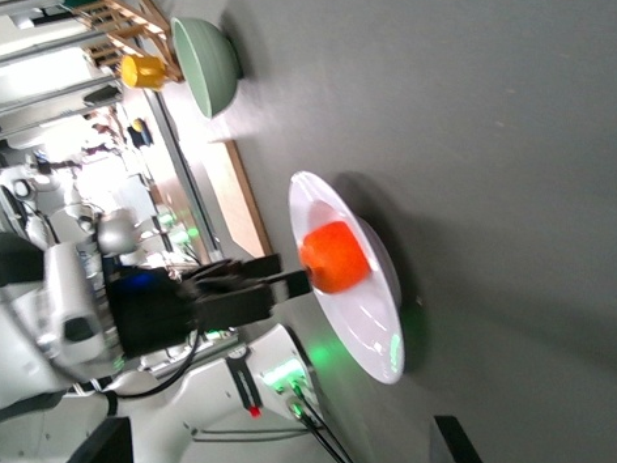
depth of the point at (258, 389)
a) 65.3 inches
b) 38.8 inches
b)
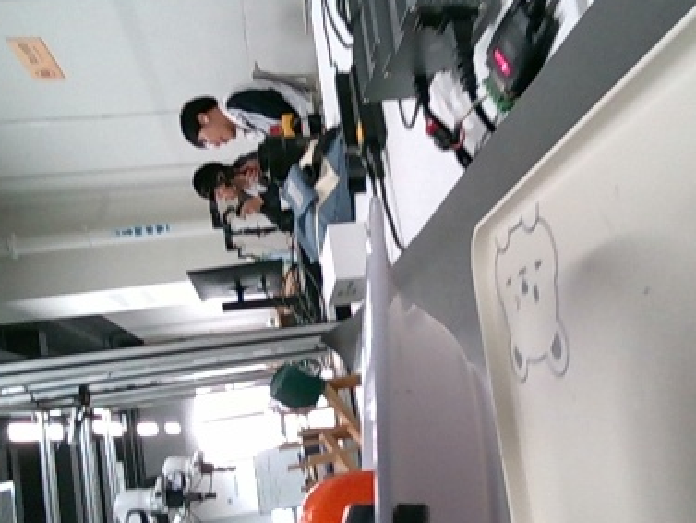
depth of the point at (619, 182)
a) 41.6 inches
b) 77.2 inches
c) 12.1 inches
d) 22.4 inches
c)
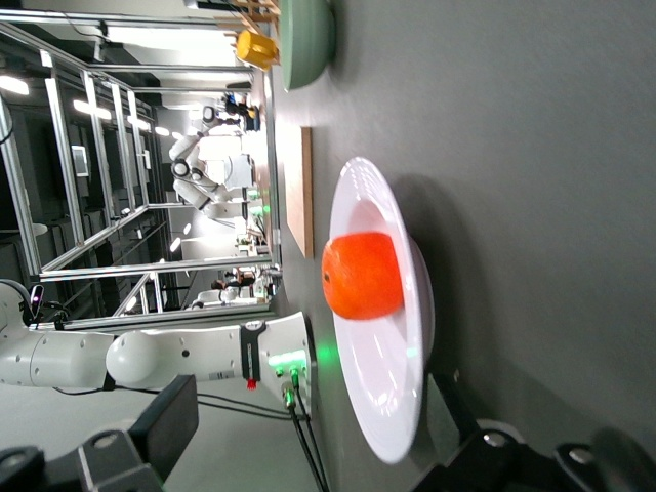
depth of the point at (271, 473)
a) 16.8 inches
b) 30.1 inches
b)
